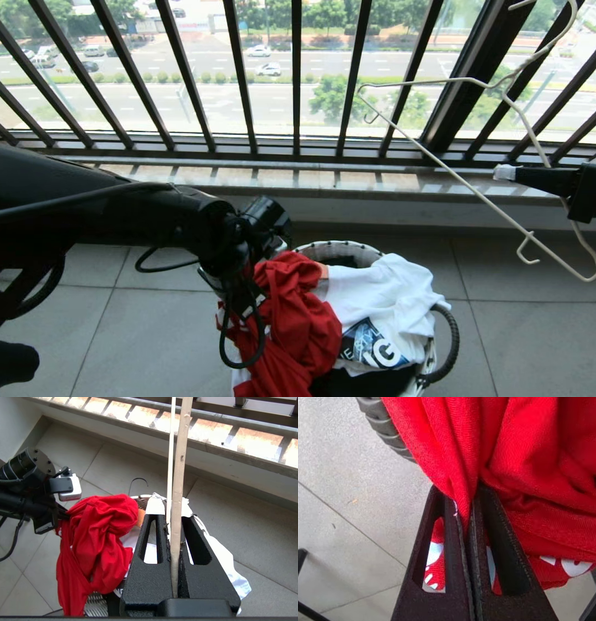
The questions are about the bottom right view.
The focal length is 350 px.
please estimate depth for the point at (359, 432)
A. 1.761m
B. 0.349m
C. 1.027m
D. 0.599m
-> D
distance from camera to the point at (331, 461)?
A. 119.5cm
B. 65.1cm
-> B
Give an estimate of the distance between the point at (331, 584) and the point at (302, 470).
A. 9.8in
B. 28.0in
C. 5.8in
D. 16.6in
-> D
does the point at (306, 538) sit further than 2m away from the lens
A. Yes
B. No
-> B
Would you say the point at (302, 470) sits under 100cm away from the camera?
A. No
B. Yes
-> B
